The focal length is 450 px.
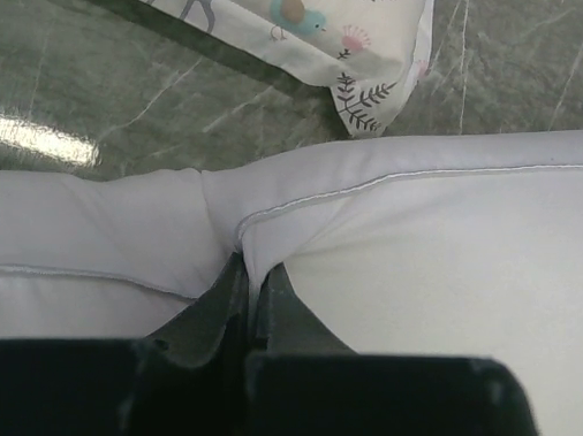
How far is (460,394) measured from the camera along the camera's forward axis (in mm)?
32

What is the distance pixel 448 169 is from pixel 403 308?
0.062m

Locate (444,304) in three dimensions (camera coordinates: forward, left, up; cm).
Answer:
(18.5, -6.2, -3.5)

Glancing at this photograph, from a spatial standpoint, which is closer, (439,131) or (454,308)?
(454,308)

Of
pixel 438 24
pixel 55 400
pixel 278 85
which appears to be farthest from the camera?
pixel 438 24

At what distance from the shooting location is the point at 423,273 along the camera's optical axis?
182mm

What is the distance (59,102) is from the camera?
0.305 metres

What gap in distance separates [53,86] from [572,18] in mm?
609

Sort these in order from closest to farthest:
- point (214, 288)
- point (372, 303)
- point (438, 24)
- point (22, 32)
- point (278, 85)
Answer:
point (214, 288) → point (372, 303) → point (22, 32) → point (278, 85) → point (438, 24)

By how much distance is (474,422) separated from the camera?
31 mm

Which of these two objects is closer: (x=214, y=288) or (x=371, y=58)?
(x=214, y=288)

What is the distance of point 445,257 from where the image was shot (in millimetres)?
187

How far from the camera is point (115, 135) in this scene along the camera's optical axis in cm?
32.4

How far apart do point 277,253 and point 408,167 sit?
2.82 inches

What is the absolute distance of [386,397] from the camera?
32 mm

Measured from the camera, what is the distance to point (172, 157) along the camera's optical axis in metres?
0.345

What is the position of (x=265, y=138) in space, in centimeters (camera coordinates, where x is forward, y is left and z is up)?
(38.1, 2.2, 6.7)

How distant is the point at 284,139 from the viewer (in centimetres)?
38.9

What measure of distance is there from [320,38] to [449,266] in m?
0.206

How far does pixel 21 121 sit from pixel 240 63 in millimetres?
169

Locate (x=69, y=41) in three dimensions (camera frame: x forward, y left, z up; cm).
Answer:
(30.6, 15.5, 12.3)

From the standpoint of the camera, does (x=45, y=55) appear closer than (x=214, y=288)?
No

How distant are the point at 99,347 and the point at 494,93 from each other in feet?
1.832
